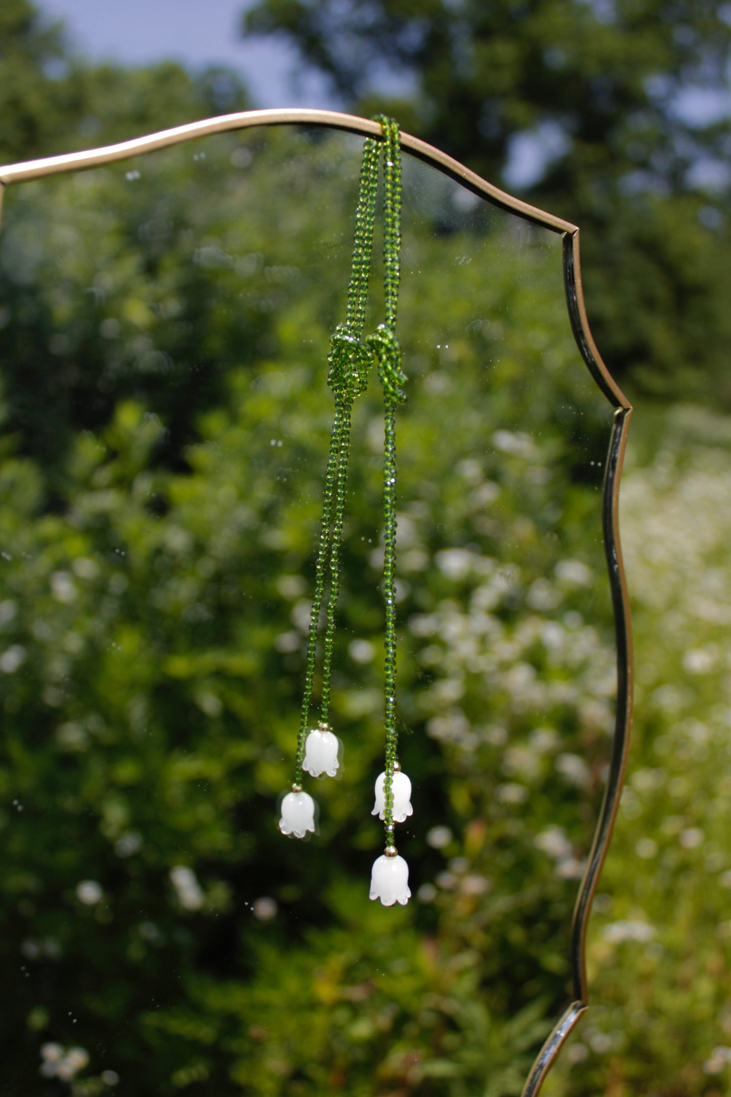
* **viewer distance to the green beaded strand at 393,396:** 30.2 cm.
* **viewer distance to the necklace at 345,389:** 30.2 cm.
* **distance between the necklace at 345,389 and the green beaded strand at 393,396:** 1.3 cm.
